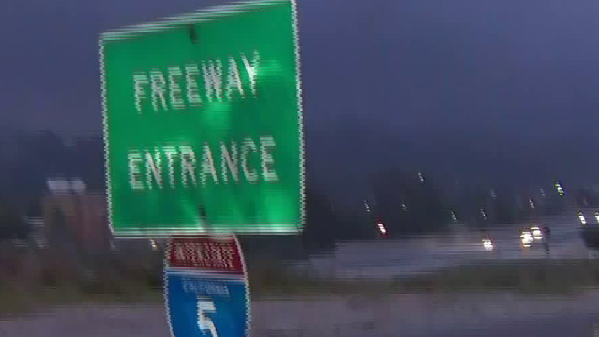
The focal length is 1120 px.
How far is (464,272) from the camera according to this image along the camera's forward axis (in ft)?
92.8

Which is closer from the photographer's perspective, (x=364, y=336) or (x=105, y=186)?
(x=105, y=186)

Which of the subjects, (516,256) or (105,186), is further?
(516,256)

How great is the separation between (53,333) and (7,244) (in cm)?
714

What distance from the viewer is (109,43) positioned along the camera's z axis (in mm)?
3223

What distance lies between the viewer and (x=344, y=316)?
21.7 meters

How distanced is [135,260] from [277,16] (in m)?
21.8

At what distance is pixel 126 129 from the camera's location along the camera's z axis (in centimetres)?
313

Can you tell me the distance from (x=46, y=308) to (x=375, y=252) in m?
12.7

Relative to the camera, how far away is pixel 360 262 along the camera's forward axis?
3091cm

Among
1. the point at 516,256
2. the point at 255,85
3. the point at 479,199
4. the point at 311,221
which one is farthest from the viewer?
the point at 516,256

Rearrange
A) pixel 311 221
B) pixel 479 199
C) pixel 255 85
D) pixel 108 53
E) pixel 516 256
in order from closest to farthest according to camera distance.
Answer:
1. pixel 255 85
2. pixel 108 53
3. pixel 311 221
4. pixel 479 199
5. pixel 516 256

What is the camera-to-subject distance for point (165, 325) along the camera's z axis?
62.8 feet

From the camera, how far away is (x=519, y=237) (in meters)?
25.4

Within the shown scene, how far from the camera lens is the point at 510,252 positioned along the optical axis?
29488 mm

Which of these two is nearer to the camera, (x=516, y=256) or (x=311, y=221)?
(x=311, y=221)

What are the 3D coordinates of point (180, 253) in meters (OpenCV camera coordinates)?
(-0.32, 0.23, 3.06)

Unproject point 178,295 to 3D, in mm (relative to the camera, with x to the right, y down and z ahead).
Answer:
(-329, 347, 3075)

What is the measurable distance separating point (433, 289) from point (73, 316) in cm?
992

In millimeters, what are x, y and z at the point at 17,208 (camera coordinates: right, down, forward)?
(-6421, 923, 26067)

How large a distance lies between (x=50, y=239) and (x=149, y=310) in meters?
4.88

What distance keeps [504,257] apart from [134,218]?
26.9 meters

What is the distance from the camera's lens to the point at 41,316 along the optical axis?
19.7 metres
